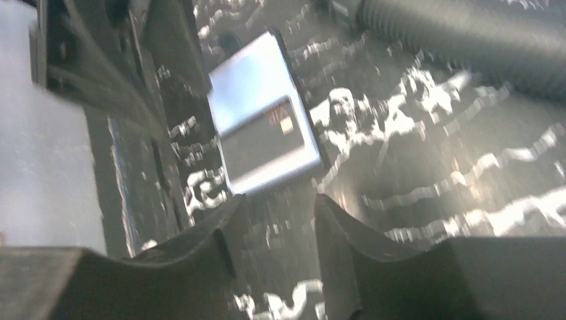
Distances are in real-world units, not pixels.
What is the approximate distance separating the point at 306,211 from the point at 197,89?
0.14 m

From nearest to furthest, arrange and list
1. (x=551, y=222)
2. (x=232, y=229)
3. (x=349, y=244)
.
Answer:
(x=349, y=244) → (x=232, y=229) → (x=551, y=222)

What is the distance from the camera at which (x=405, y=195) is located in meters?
0.22

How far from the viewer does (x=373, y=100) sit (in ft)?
0.78

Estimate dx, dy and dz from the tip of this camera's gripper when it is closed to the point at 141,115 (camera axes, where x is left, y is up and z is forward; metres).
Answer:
(0.088, 0.049, 0.034)

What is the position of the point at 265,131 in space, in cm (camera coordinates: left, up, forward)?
(1.7, 2.9, 27.2)

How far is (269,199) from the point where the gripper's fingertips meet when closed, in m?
0.13

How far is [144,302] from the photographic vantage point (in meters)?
0.04

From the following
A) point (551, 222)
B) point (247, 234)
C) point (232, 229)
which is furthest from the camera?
point (247, 234)

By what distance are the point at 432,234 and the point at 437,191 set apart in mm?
31

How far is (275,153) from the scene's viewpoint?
264 mm

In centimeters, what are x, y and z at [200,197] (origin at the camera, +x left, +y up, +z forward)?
(9.4, -3.9, 32.7)

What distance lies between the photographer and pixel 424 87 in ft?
0.72

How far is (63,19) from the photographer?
0.14m

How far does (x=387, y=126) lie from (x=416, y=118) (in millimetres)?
22

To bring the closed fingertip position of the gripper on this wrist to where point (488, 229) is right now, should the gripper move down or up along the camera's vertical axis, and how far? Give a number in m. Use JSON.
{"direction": "down", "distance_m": 0.025}

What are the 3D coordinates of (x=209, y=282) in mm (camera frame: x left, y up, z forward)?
(18, -29, 70)

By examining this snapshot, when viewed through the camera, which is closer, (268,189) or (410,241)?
(410,241)

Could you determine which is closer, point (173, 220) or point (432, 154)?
point (432, 154)

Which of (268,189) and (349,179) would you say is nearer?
(349,179)

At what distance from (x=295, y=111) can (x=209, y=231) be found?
0.603ft

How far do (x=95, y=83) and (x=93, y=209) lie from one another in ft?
0.98

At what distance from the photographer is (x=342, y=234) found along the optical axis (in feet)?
0.29

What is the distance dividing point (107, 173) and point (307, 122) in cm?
32.3

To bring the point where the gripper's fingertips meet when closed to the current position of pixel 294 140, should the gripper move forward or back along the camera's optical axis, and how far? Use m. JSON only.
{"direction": "forward", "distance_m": 0.107}

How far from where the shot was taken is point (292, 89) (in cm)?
26.4

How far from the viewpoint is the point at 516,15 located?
17.0cm
